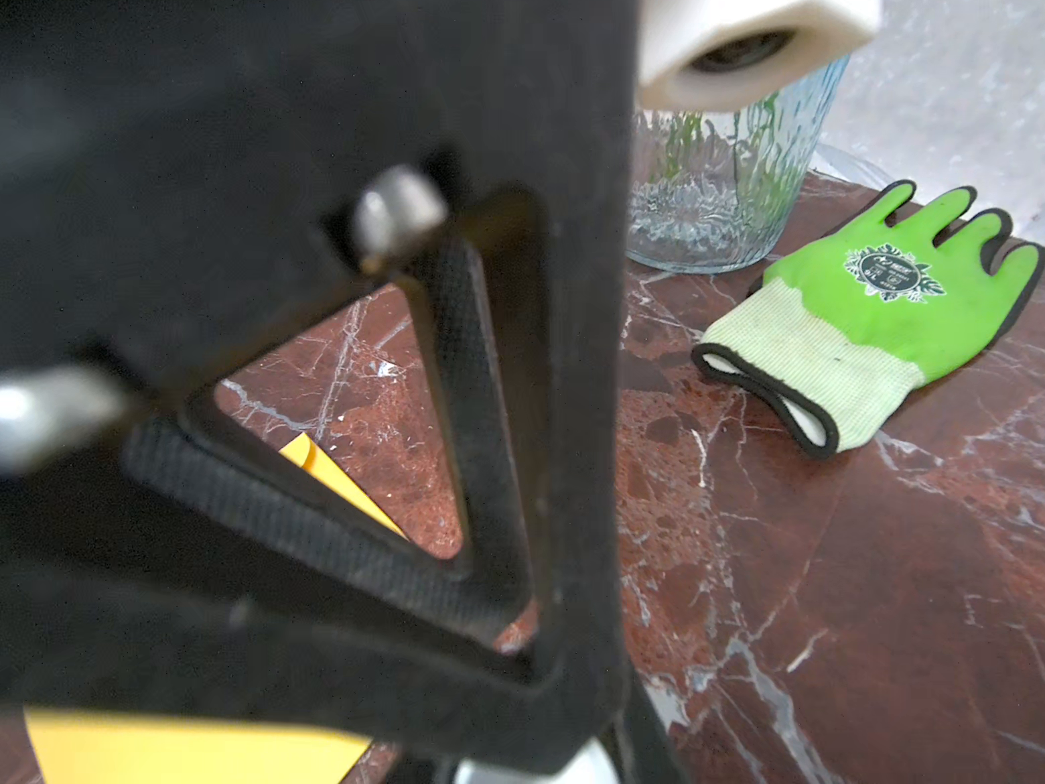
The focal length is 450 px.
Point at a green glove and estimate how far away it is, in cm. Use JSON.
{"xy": [875, 310], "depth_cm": 23.3}
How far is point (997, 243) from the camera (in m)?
0.256
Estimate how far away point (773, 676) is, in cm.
14.2
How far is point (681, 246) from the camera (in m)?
0.269
